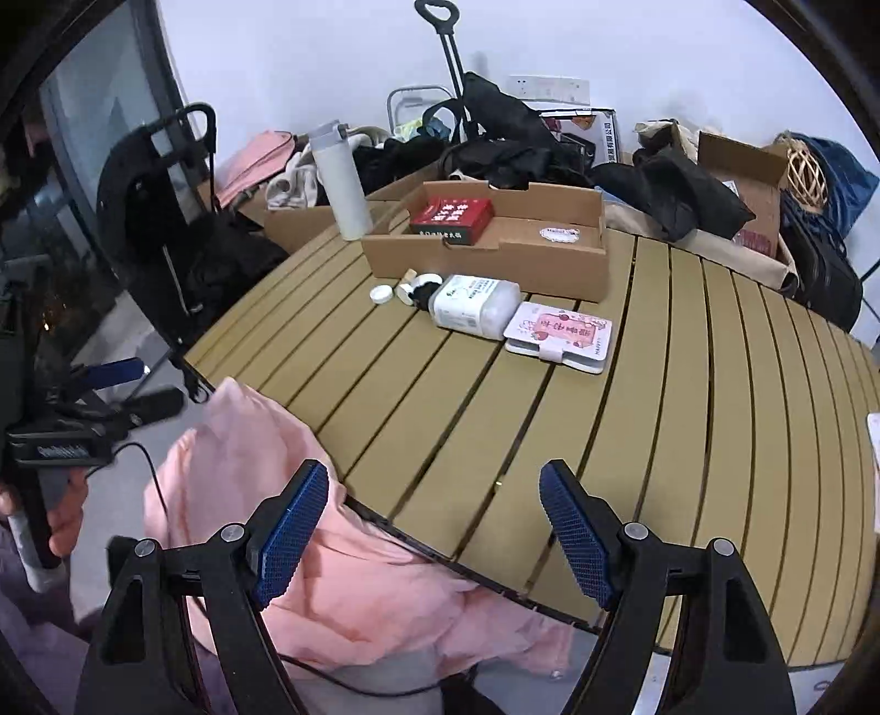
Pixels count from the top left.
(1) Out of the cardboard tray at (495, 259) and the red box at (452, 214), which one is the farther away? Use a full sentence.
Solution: Checking the cardboard tray at (495, 259) against the red box at (452, 214), the farther from the camera turns out to be the red box.
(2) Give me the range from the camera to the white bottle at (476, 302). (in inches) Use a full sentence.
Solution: The white bottle at (476, 302) appears at a camera distance of 12.9 inches.
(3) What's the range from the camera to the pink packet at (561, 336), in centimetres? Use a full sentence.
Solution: The distance between the lens and the pink packet at (561, 336) is 31.1 centimetres.
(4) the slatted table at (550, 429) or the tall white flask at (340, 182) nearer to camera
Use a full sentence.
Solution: In the depth comparison of the slatted table at (550, 429) and the tall white flask at (340, 182), the closer one is the slatted table.
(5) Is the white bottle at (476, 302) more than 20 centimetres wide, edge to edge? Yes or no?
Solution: No
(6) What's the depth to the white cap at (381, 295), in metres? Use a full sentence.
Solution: The white cap at (381, 295) is at a depth of 0.425 metres.
